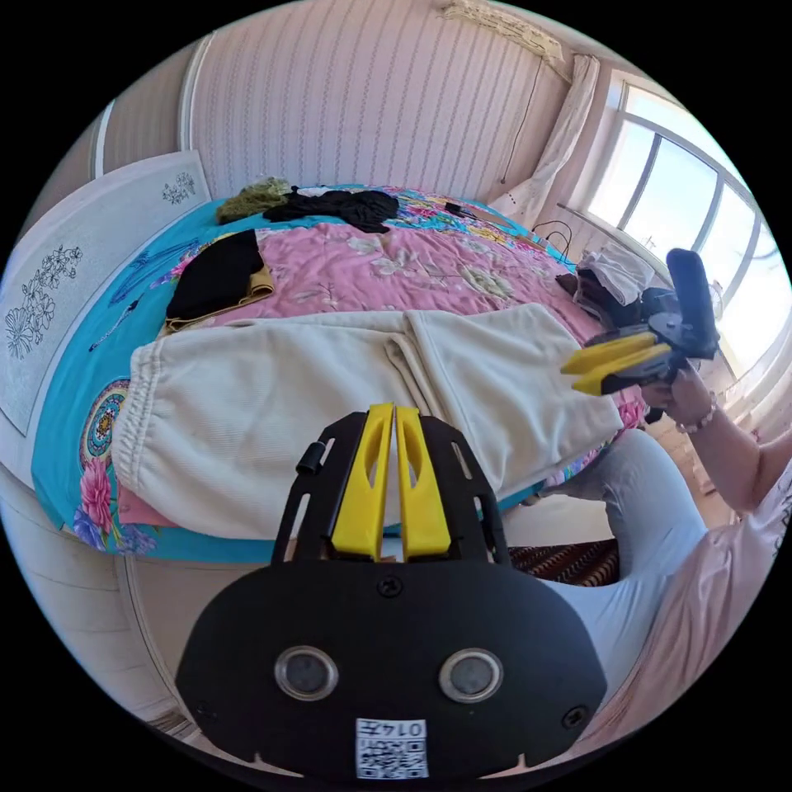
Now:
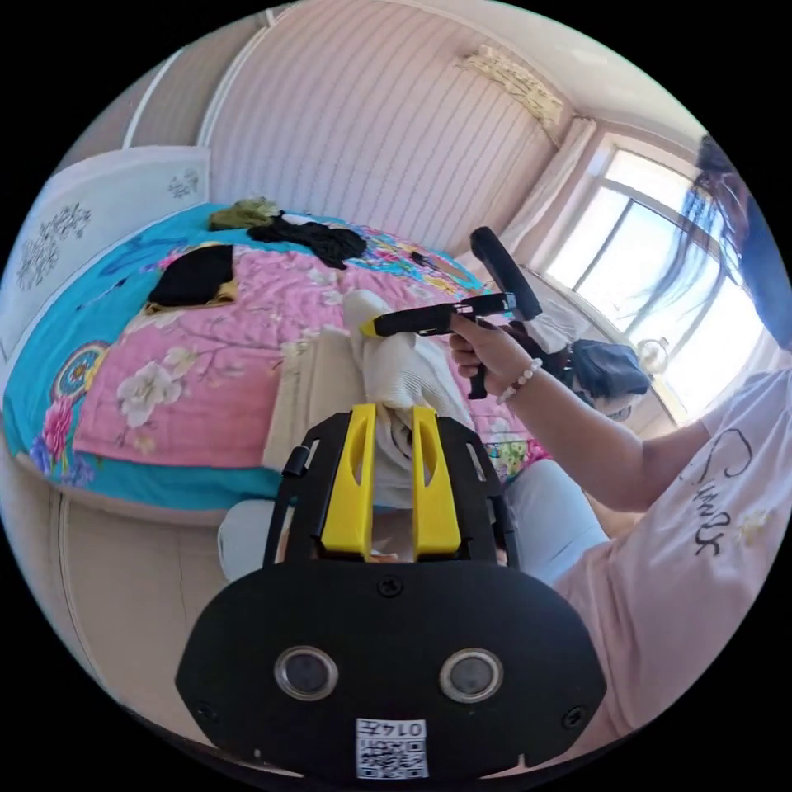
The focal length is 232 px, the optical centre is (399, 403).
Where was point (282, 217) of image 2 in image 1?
[297, 192]
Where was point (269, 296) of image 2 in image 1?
[313, 277]
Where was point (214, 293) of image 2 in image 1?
[246, 287]
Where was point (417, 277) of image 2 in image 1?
[462, 230]
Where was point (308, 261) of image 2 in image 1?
[344, 231]
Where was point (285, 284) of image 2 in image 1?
[326, 259]
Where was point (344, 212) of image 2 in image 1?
[359, 176]
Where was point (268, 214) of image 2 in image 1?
[281, 192]
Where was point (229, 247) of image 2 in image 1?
[250, 232]
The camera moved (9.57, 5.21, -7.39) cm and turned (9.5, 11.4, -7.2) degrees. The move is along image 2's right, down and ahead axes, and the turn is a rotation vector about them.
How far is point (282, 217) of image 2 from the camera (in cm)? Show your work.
Same point in image 1: (297, 192)
Lens distortion: too large to triangulate
Depth by eye: about 99.0 cm
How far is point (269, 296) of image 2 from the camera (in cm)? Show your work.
Same point in image 1: (313, 277)
Lens distortion: too large to triangulate
Depth by eye: about 50.4 cm
